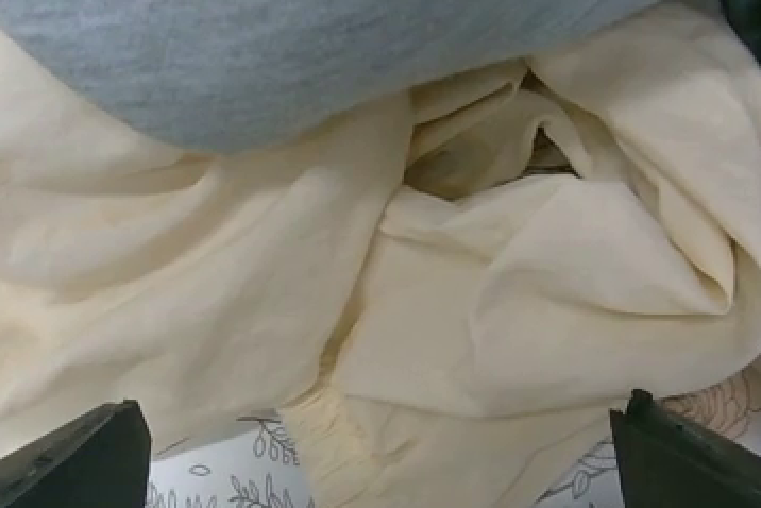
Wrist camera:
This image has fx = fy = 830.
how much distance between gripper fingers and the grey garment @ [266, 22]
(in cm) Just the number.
7.1
